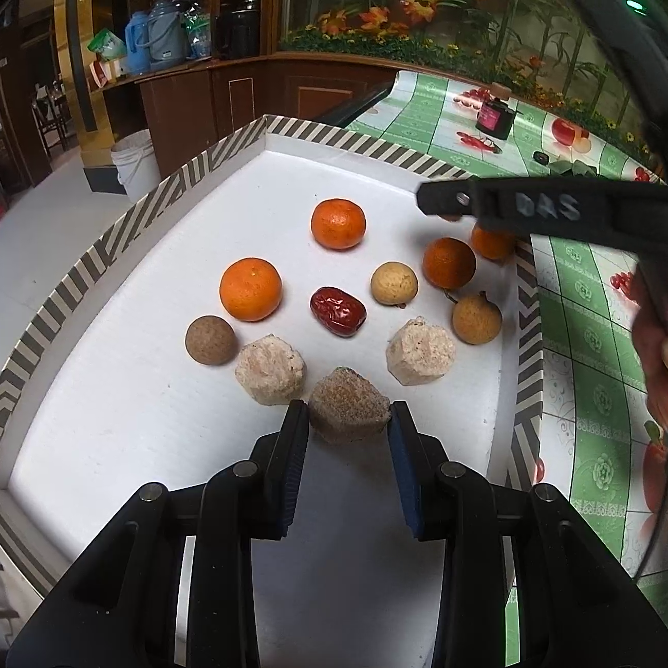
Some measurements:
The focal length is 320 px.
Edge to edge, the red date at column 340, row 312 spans 19 mm.
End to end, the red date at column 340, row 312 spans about 27 mm.
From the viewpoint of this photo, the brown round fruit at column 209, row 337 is 126 mm away.
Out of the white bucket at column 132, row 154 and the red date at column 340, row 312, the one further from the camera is the white bucket.
